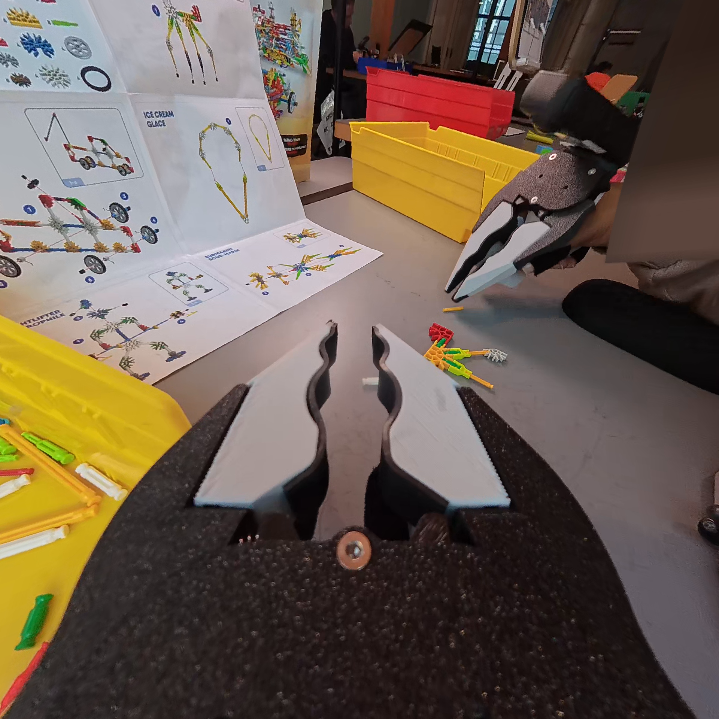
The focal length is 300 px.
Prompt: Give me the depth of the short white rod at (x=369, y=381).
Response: 0.249 m

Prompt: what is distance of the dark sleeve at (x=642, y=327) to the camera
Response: 0.319 m

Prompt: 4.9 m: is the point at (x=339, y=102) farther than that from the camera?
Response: Nope

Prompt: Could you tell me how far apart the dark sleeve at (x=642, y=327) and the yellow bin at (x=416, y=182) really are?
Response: 0.356 m

